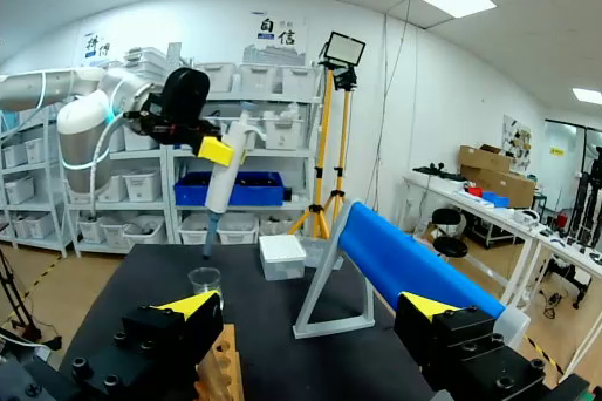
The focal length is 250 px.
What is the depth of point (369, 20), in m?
2.090
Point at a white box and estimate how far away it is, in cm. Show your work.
Location: (280, 251)
Edge pixels: (260, 259), (306, 255)
Size in the image = √((306 − 260)² + (259 − 255)²) = 46 px
Actual size ≈ 11.2 cm
Distance from the camera = focal length × actual size / size in the image = 250 × 11.2 / 46 = 60.9 cm
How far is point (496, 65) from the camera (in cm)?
252.7
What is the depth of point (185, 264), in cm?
61.9
